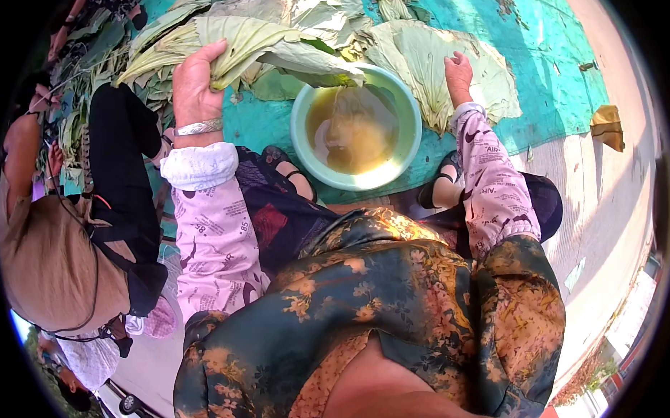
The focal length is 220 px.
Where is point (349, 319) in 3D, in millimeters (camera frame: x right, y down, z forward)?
(16, 118, 216)

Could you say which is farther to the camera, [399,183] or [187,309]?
[399,183]

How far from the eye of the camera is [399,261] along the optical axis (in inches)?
8.84

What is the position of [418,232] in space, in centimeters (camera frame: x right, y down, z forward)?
(13.7, 3.8, 34.5)

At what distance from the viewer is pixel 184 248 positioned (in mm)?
220

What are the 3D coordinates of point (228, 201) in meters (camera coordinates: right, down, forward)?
(-0.127, -0.008, 0.242)

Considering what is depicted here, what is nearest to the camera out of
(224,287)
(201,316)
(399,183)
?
(201,316)

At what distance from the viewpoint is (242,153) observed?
29.8cm

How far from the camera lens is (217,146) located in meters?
0.204

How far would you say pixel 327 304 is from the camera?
0.227 meters

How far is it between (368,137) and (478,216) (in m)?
0.423

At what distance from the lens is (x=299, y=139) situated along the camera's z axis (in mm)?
574

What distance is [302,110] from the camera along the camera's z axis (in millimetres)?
554

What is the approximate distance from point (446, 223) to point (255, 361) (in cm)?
37.5

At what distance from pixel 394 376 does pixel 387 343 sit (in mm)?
34

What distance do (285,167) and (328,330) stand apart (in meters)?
0.486

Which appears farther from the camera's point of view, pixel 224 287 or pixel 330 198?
pixel 330 198

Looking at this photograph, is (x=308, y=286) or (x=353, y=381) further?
(x=308, y=286)

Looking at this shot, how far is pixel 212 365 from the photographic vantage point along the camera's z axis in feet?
0.436

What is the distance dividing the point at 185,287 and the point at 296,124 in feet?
1.561

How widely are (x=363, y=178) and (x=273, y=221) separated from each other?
0.333m

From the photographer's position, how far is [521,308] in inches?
4.50

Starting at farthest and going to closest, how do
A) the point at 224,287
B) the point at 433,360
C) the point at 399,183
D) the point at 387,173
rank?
the point at 399,183
the point at 387,173
the point at 224,287
the point at 433,360
